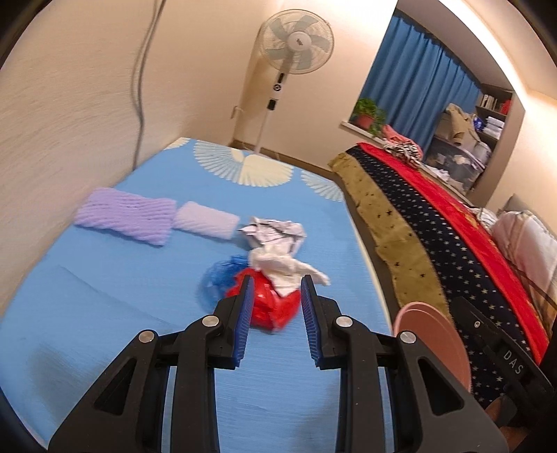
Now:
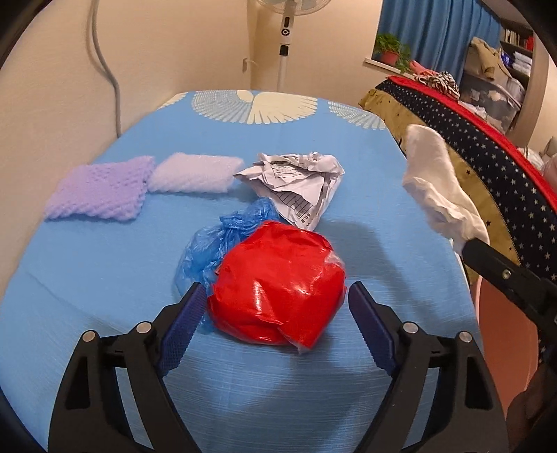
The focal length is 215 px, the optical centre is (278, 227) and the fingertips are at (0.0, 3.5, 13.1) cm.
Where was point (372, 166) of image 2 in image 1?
[327, 231]
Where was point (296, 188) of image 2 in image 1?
[275, 244]
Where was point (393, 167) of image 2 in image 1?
[342, 232]
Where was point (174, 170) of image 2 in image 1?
[192, 215]
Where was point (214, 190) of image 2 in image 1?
[222, 237]
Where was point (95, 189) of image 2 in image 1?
[129, 215]
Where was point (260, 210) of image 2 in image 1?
[253, 255]
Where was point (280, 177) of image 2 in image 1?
[266, 235]
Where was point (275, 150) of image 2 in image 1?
[260, 213]
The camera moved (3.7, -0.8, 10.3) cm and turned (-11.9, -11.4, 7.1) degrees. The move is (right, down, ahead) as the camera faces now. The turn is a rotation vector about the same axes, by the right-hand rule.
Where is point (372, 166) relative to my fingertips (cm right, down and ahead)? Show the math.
In image 1: (327, 231)
Lens distortion: too large to triangulate
Depth by eye ≈ 25.4 cm
Right of the camera ≈ 12.3 cm
Down from the camera ≈ -8.0 cm
From the fingertips = (right, down, depth) − fingertips = (12.3, -8.0, 25.4) − (0.0, 3.5, 13.1) = (12.3, -11.5, 12.3) cm
Would the fingertips close on that exact spot? no
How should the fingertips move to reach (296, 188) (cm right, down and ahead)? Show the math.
In image 1: (275, 244)
Lens distortion: small
Corrected for the turn = (275, 244) rotated by (11.9, 11.4, -7.1) degrees = (318, 197)
Shift in x = 318 − 296 = 22 px
Pixels from centre = 318 − 278 = 40 px
Depth = (focal length × move right − pixels from centre × move ahead) / shift = (215 × 3.7 − 40 × 10.3) / 22 = (795.5 − 412) / 22 = 383.5 / 22 = 17.4 cm
Right of the camera = (x − centre x) × depth / focal length = (296 − 278) × 17.4 / 215 = 1.5 cm
Down from the camera = (y − centre y) × depth / focal length = (188 − 227) × 17.4 / 215 = -3.2 cm
From the fingertips = (right, down, depth) − fingertips = (1.5, -3.2, 17.4) − (0.0, 3.5, 13.1) = (1.5, -6.7, 4.3) cm
Would the fingertips close on that exact spot? no
